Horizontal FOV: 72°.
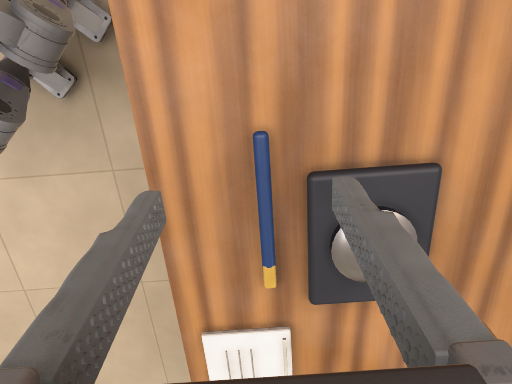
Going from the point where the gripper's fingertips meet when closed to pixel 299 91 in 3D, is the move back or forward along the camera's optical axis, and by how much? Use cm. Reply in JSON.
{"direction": "forward", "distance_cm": 12.0}

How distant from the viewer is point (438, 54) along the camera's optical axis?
0.913 feet

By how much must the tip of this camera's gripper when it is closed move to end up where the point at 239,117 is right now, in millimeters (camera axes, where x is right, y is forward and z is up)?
(-10, 129, 67)

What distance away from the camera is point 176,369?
151.7 centimetres

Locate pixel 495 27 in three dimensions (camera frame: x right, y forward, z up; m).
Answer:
(0.185, 0.271, 0.127)

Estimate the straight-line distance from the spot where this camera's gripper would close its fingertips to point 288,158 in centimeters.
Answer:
15.2

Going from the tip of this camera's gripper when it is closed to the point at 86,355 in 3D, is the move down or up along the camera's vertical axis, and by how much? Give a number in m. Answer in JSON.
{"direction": "down", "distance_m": 0.037}

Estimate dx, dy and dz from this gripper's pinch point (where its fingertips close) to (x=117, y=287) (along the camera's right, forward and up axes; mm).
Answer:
(-39, -59, -26)

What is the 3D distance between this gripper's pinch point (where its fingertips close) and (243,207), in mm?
164

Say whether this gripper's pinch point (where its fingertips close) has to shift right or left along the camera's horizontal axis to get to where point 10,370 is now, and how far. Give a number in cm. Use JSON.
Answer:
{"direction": "left", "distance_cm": 4.7}

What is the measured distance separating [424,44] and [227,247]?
24.7 centimetres

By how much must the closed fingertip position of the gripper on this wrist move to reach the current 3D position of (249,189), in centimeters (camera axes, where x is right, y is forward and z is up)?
(-0.2, 15.6, 0.6)

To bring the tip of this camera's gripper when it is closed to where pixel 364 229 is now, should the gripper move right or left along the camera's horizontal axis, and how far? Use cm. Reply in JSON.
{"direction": "right", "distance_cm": 4.1}

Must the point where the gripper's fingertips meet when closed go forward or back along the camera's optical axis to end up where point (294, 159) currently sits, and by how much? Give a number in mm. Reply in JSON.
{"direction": "forward", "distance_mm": 145}

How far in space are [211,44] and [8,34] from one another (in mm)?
495

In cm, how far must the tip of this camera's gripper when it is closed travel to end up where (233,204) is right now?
16.3

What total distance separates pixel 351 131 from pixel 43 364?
27.6 cm

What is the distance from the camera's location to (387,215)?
0.413 feet

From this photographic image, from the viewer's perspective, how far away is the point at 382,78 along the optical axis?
0.285 meters

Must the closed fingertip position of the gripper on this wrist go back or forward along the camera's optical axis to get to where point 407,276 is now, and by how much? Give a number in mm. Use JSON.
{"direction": "back", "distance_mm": 73}
